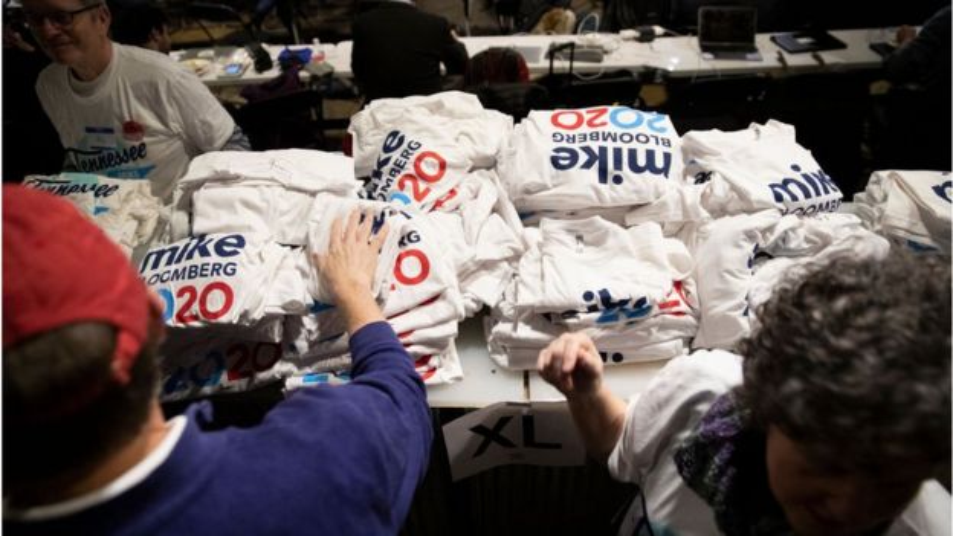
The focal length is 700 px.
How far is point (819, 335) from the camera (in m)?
0.825
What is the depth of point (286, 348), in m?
1.349
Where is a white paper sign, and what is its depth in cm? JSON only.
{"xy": [512, 437], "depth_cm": 135.9}
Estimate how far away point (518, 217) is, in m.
1.505
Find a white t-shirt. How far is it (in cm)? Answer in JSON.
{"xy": [135, 118], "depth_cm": 183.4}
